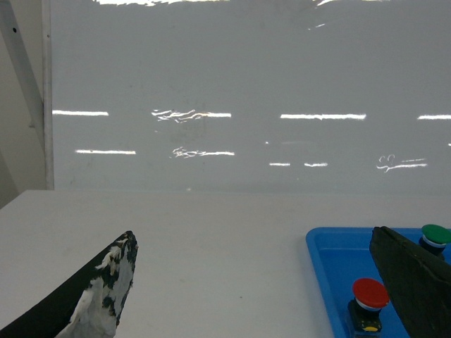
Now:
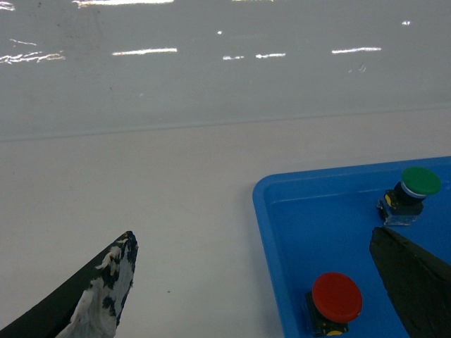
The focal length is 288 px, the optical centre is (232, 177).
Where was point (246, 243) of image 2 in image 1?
[300, 274]
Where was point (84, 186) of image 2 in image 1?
[179, 225]
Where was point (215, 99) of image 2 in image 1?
[276, 177]
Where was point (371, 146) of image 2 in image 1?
[402, 220]
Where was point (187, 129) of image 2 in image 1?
[254, 197]
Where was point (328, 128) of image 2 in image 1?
[365, 204]
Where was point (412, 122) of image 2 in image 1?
[439, 206]
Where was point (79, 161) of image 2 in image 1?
[175, 210]
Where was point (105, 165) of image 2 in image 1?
[194, 214]
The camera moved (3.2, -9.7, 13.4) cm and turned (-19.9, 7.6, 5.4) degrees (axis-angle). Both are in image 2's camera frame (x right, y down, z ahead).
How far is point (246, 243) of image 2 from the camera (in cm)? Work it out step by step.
Match in image 1: (300, 274)
Lens distortion: small
Corrected for the turn = (300, 274) rotated by (19.9, -7.6, -5.4) degrees = (262, 165)
Shift in y = 165 − 243 = -78 px
Pixels from centre = 165 − 177 = -12 px
Depth = (focal length × move down − pixels from centre × move ahead) / shift = (288 × (-9.7) − (-12) × 13.4) / (-78) = (-2793.6 − (-160.8)) / (-78) = -2632.8 / (-78) = 33.8 cm
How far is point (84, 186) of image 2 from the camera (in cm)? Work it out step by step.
Match in image 1: (179, 225)
Lens distortion: small
Corrected for the turn = (179, 225) rotated by (19.9, -7.6, -5.4) degrees = (138, 131)
Shift in y = 131 − 186 = -55 px
Pixels from centre = 131 − 177 = -46 px
Depth = (focal length × move down − pixels from centre × move ahead) / shift = (288 × (-9.7) − (-46) × 13.4) / (-55) = (-2793.6 − (-616.4)) / (-55) = -2177.2 / (-55) = 39.6 cm
